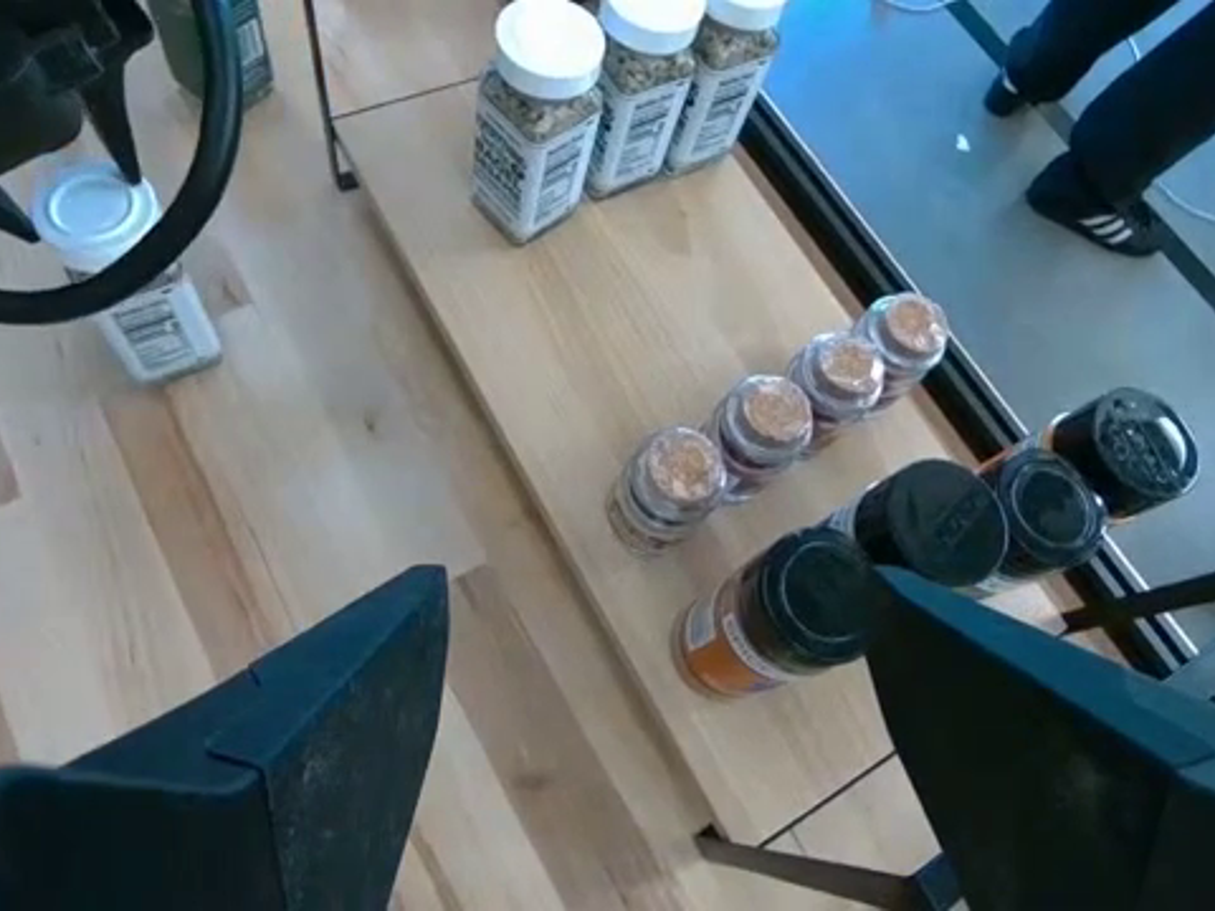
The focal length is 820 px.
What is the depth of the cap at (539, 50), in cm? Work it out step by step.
True span: about 4.3 cm
Endpoints: (499, 50), (603, 50)
Span in the image = 603 - 499 = 104 px
Distance from the camera = focal length * true span / span in the image = 820 * 4.3 / 104 = 33.9 cm
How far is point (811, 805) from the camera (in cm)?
33.7
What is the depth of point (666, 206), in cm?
44.1
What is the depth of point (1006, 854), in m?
0.076
